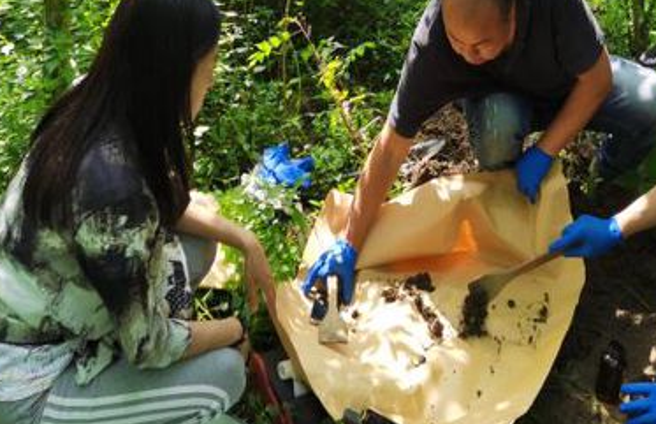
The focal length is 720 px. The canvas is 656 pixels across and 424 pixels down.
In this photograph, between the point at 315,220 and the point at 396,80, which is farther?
the point at 396,80

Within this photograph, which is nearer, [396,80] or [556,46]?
[556,46]

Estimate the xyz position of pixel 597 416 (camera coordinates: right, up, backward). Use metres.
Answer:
(0.86, -0.65, -2.25)

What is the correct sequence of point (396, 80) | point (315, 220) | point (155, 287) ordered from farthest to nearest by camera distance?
point (396, 80), point (315, 220), point (155, 287)

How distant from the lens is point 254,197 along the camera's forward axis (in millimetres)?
2629

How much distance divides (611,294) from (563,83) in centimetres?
81

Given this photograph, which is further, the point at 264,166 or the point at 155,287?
the point at 264,166

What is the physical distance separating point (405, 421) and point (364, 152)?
1.24 m

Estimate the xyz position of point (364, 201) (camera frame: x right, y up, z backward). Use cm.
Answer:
(14, 4, -260)

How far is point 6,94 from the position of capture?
9.00 ft

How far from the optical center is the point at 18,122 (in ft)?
8.91

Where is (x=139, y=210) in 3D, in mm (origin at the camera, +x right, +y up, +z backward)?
(-431, 4, -1708)

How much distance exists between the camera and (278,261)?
2.72 metres

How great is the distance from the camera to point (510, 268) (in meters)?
2.53

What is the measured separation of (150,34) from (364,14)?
94.8 inches

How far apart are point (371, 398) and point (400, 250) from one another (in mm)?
601

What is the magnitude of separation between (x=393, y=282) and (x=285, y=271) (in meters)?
0.40

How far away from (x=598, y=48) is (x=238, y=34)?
1.50 metres

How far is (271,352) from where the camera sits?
257cm

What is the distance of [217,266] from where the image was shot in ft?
8.76

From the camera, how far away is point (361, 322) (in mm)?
2568

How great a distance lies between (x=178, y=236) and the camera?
238cm

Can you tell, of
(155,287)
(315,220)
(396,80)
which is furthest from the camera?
(396,80)
